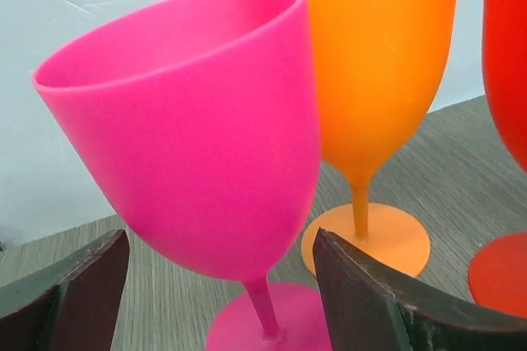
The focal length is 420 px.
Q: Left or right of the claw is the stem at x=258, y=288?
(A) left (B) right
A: B
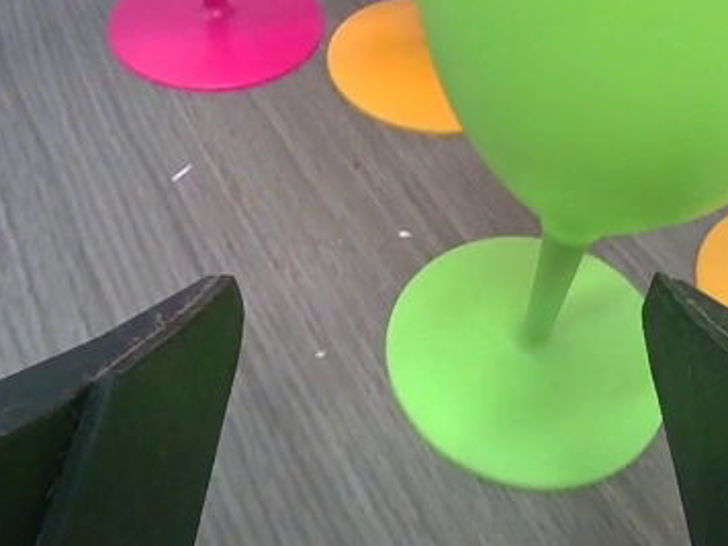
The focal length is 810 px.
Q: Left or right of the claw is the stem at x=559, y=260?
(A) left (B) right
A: B
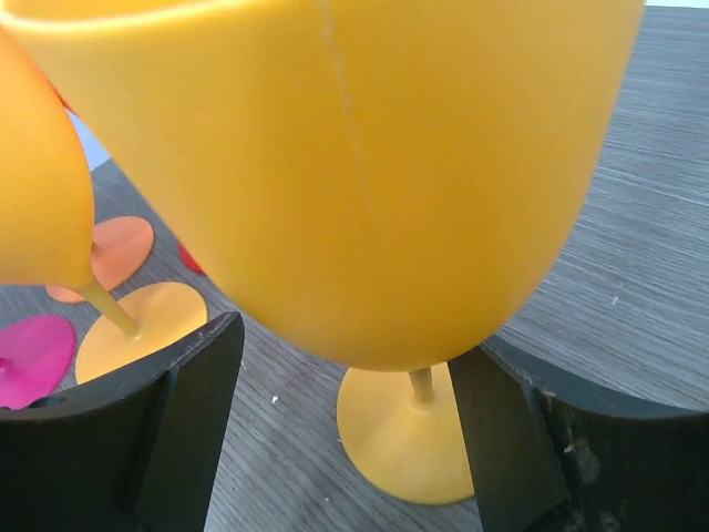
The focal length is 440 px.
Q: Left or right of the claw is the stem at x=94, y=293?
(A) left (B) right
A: A
